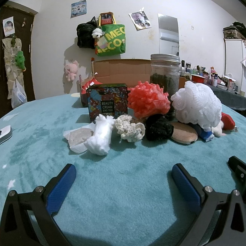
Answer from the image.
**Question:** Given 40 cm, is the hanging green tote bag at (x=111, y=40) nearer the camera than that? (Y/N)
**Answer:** N.

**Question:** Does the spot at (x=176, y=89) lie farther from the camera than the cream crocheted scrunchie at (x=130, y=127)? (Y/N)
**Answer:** Y.

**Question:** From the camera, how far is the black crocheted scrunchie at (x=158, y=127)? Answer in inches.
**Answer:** I'd estimate 5.4 in.

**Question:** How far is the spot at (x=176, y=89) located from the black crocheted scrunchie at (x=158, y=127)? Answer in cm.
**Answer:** Close to 10.1 cm.

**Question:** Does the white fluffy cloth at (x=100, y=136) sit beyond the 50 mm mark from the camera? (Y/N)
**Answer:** Y.

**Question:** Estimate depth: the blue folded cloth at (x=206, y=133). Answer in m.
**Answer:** I'd say 0.147 m.

